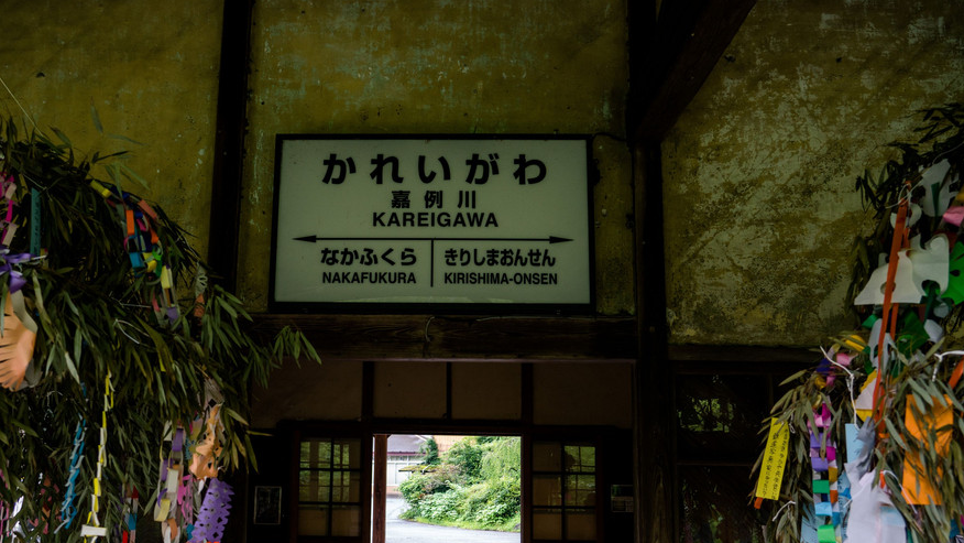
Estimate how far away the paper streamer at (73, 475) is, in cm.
169.9
